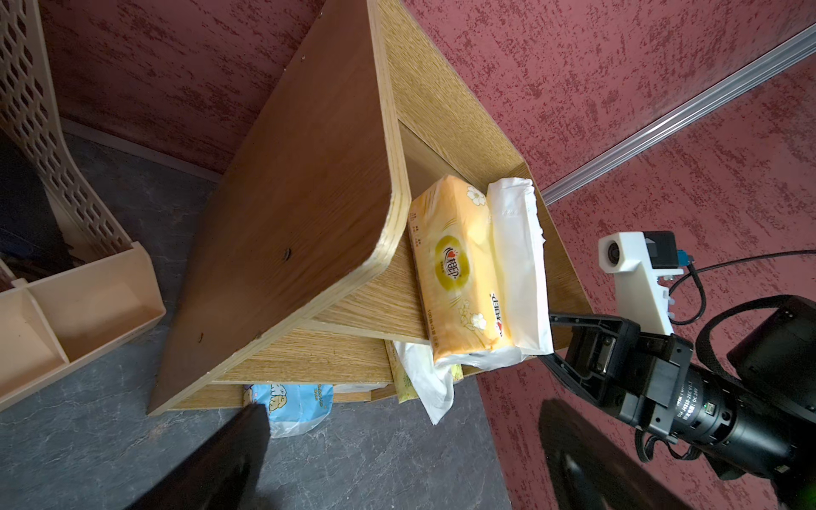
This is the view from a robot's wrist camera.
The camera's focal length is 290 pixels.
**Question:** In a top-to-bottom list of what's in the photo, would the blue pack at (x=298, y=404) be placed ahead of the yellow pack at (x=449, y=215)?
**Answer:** no

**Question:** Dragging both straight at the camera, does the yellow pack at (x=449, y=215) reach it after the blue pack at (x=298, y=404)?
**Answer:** no

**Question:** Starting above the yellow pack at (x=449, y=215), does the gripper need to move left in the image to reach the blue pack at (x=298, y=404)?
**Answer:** yes

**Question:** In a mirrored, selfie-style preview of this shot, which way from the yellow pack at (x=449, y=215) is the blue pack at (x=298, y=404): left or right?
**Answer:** right

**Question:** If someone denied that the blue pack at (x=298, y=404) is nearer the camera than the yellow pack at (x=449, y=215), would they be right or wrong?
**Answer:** right

